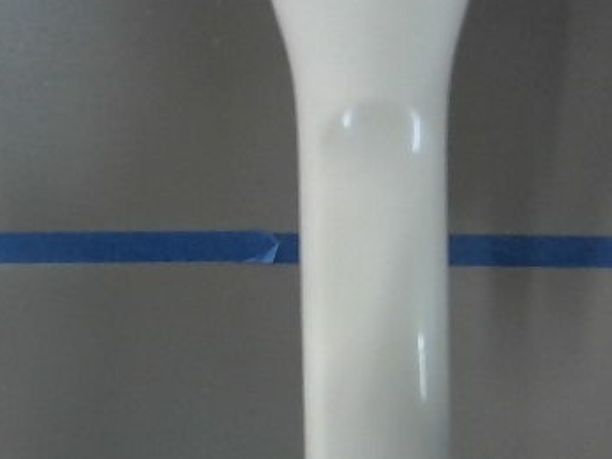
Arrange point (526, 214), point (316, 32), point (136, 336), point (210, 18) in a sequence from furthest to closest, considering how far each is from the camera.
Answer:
point (136, 336)
point (526, 214)
point (210, 18)
point (316, 32)

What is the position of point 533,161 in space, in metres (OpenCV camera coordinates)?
(0.059, -0.018, 0.213)

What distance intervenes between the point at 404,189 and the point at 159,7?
9.8 centimetres

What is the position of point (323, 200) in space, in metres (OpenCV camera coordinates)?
(0.003, -0.005, 0.131)

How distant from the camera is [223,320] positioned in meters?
0.240

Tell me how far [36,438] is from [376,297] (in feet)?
0.576

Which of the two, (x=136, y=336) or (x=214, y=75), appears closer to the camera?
(x=214, y=75)

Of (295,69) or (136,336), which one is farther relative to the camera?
(136,336)

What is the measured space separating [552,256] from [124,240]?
0.390 feet

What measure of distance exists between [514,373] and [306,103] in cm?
14.2

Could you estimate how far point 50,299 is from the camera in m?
0.240

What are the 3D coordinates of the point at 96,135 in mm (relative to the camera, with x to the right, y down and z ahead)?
(-55, -25, 215)

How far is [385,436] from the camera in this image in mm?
132

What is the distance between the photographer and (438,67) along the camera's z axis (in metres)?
0.131

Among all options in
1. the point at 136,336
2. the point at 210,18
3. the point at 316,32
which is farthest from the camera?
the point at 136,336

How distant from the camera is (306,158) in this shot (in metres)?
0.134

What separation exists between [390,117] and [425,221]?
0.018 meters

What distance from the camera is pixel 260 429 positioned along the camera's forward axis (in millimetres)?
258

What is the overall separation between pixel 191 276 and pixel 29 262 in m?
0.047

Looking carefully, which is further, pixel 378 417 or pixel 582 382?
pixel 582 382

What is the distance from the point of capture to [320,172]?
0.131m

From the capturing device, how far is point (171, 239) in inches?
8.99

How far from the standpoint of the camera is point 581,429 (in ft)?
0.828
